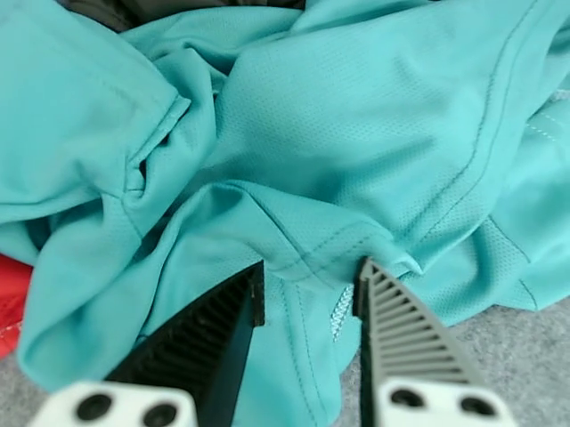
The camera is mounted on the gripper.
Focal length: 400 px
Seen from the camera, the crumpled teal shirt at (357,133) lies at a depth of 0.139 m.
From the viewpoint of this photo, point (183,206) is 0.147 m away.
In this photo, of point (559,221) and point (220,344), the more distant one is point (559,221).
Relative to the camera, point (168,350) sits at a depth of 0.089 m.
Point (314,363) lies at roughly 0.157 m from the camera.
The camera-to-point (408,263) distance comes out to 0.144 m.
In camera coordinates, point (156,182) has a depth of 0.125 m.
